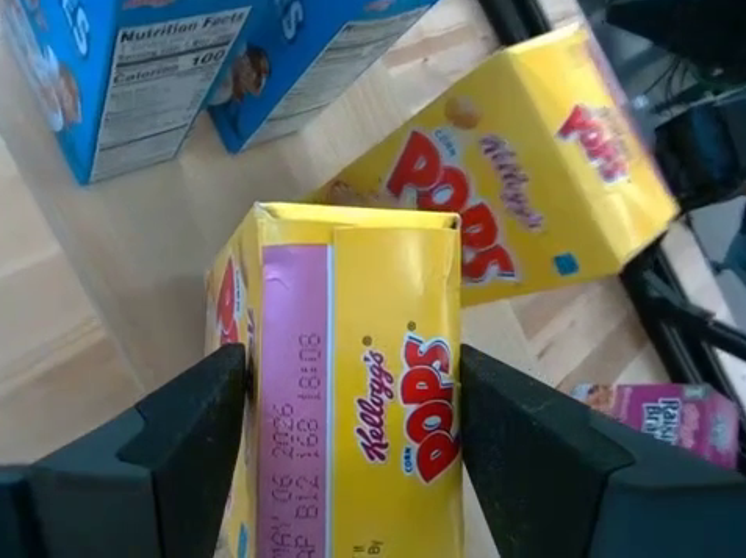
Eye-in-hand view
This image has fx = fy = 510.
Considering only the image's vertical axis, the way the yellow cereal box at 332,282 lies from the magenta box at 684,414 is up.
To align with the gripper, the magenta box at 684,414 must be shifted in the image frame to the left.
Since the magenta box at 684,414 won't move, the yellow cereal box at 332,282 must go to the right in the image to meet it.
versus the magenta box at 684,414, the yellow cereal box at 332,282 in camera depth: closer
